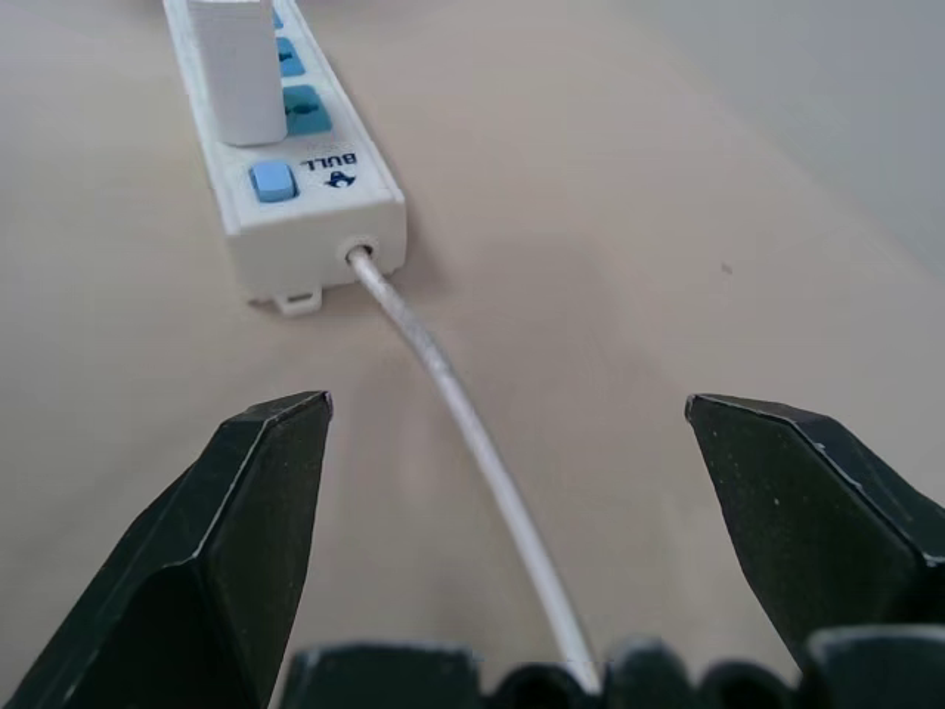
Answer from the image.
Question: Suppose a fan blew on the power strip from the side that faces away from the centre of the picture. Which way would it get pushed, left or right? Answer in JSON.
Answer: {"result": "right"}

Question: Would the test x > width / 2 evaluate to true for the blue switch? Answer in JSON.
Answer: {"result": "no"}

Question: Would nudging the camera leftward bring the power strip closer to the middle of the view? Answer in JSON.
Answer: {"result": "yes"}

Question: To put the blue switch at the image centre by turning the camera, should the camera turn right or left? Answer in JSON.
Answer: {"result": "left"}

